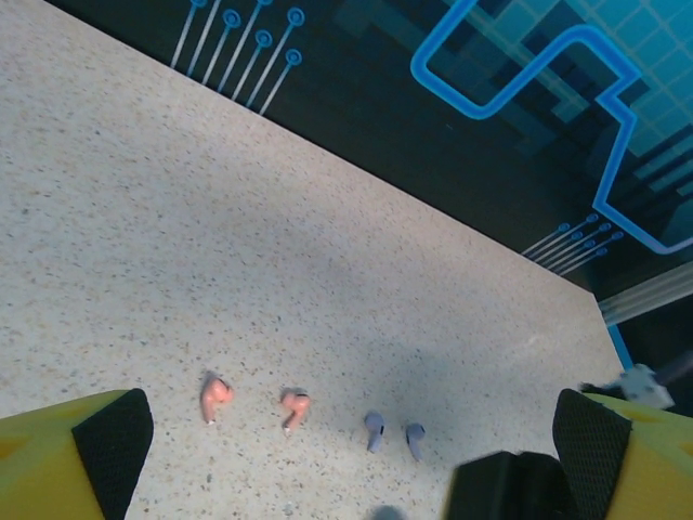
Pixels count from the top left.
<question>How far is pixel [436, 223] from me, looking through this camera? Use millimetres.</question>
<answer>633 millimetres.</answer>
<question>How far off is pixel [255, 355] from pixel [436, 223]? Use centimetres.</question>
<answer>37.6 centimetres.</answer>
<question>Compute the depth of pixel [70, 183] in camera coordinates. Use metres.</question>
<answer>0.338 metres.</answer>
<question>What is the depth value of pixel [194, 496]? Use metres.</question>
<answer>0.276 metres.</answer>
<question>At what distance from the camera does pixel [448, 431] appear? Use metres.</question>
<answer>0.434 metres.</answer>
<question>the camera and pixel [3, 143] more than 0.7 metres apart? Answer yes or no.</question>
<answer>No.</answer>
